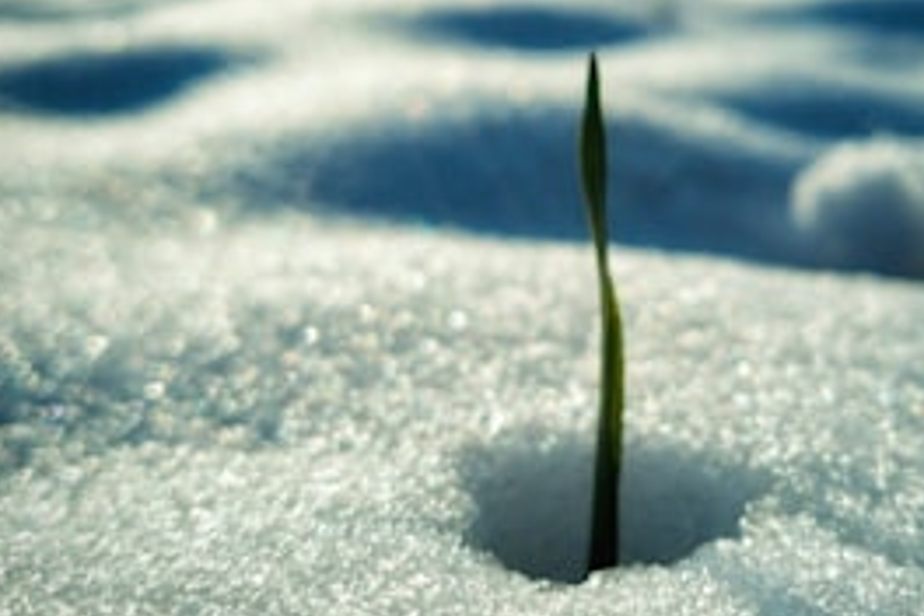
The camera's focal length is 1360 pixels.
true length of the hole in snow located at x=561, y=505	3 cm
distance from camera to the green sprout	15 cm
